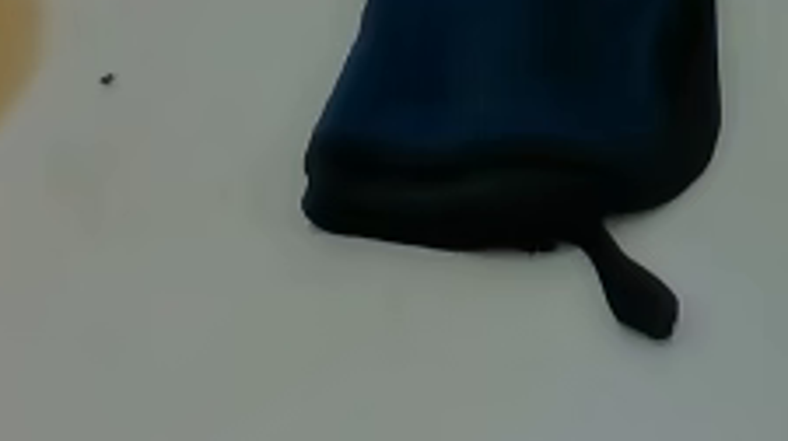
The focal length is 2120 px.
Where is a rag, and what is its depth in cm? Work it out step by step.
Location: (527, 57)
Edges: (357, 28), (719, 124)
Apparent size = sqrt((719 - 357)^2 + (124 - 28)^2) = 375 px
True size: about 10.2 cm
Depth = focal length * true size / apparent size = 2120 * 10.2 / 375 = 57.7 cm
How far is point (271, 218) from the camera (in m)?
0.56
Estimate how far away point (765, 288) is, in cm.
53.8
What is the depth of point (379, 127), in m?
0.56
